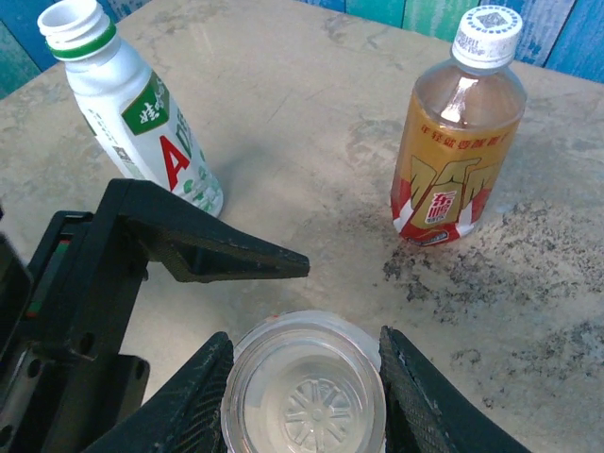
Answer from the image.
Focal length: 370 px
pixel <570, 432> distance from the white cap at <485, 36>:
251 millimeters
the white cap at <485, 36> z-depth:
179 millimeters
viewer distance to pixel <303, 216>:
356 millimeters
depth reading for pixel <155, 330>:
312 millimeters
foreground pick, pixel <59, 281> vs pixel <398, 141>:
pixel <59, 281>
Distance (pixel <127, 27>, pixel <303, 216>):
480 millimeters
